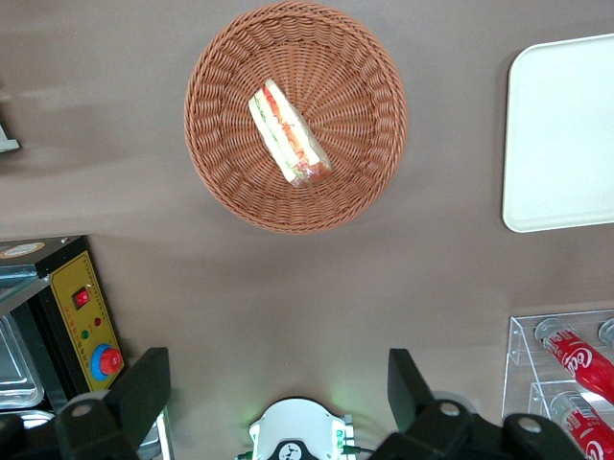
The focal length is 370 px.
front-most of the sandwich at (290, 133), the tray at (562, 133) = sandwich
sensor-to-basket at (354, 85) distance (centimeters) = 50.8
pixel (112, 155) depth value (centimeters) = 56.3
